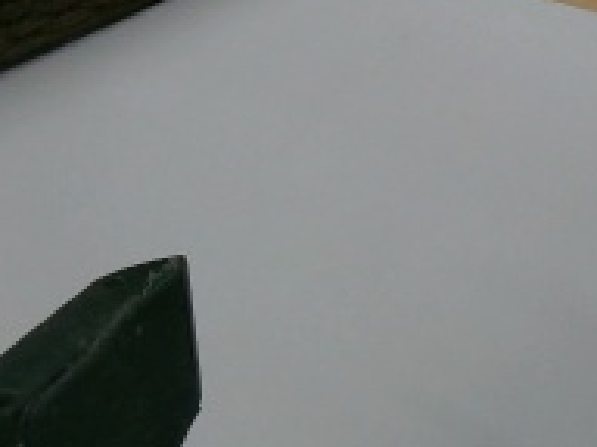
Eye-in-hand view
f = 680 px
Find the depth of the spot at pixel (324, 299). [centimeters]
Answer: 27.3 centimeters
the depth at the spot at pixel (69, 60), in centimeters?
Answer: 45.6 centimeters
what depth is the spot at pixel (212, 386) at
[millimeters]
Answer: 251 millimeters
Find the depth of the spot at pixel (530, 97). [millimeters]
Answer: 354 millimeters
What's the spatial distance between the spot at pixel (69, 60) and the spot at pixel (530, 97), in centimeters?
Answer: 28.5 centimeters
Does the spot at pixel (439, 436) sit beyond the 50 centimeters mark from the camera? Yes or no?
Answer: no
